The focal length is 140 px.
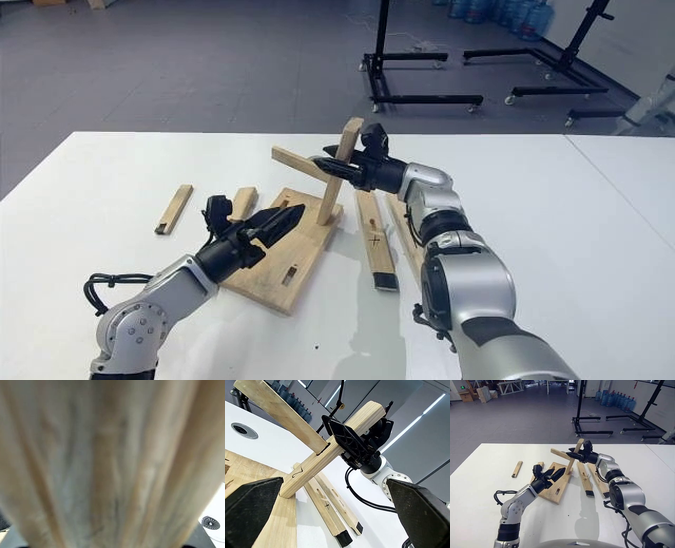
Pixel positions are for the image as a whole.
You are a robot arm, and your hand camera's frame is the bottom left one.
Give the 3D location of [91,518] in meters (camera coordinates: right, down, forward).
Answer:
(-0.012, 0.031, 0.078)

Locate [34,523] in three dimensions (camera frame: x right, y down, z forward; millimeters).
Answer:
(-42, 32, 72)

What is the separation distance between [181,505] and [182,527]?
0.65 inches

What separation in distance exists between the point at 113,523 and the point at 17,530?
4.5 cm

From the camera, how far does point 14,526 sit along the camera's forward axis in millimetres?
65

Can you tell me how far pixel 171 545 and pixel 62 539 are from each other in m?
0.051

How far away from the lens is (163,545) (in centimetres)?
6.3

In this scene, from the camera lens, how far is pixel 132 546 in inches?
2.67

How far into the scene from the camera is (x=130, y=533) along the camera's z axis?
0.068 meters

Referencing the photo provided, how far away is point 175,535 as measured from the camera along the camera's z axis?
0.061m

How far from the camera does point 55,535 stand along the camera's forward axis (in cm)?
6.7

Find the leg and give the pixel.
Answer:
(98,456)

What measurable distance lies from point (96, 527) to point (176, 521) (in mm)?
41

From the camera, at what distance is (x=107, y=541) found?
0.069 metres

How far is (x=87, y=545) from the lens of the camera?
0.069 m
